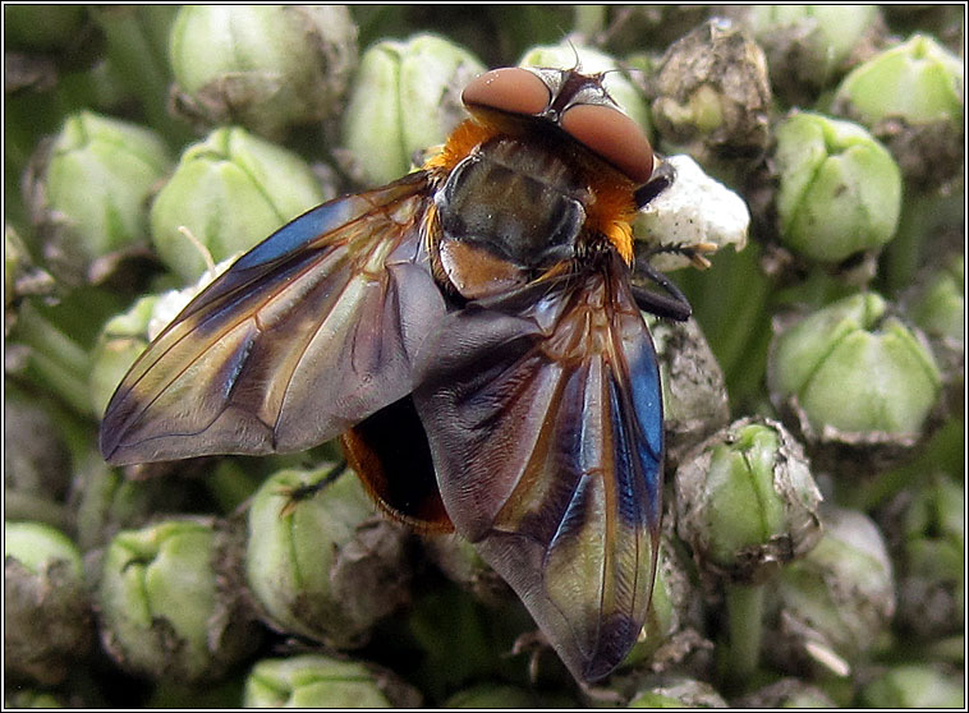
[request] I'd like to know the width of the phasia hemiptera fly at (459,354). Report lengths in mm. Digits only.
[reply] 10
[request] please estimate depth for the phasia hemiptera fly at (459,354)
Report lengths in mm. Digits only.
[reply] 42
